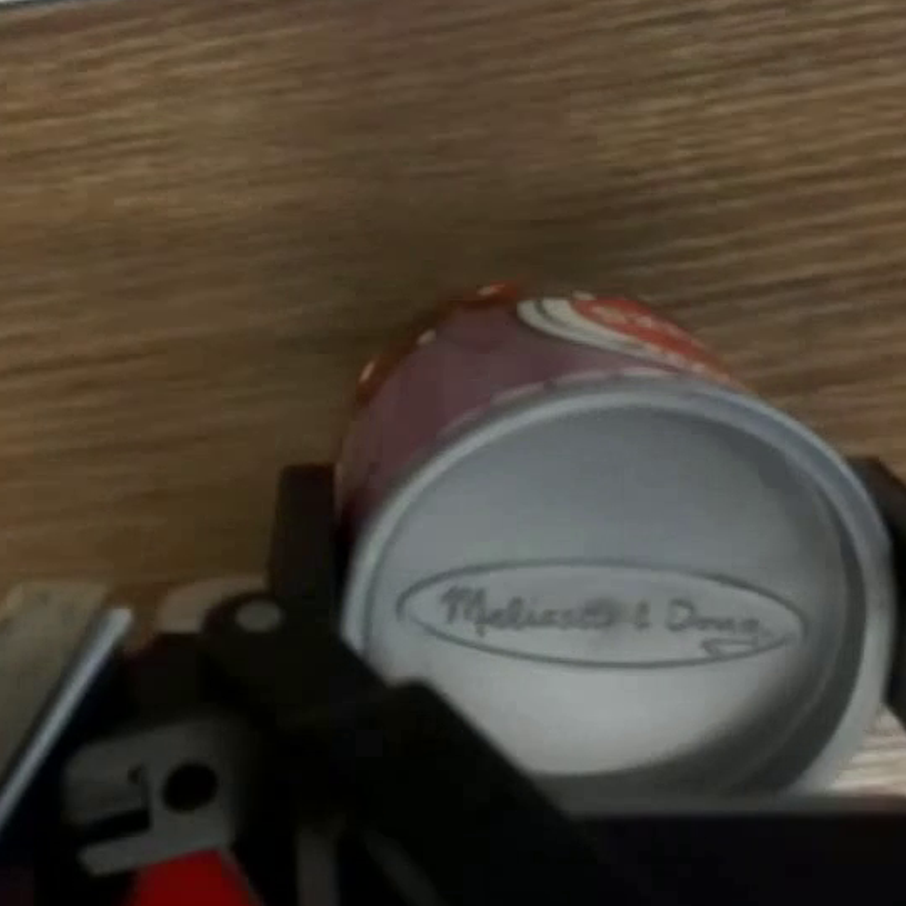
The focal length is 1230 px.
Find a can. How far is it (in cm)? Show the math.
Location: (611, 579)
Endpoints: (368, 386), (863, 734)
Apparent span = sqrt((863 - 368)^2 + (734 - 386)^2) = 605 px
Real span ≈ 7.3 cm
Distance from the camera = focal length * real span / apparent span = 1230 * 7.3 / 605 = 14.8 cm
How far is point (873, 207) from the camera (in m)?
0.218
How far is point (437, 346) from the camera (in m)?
0.159
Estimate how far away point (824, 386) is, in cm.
23.0
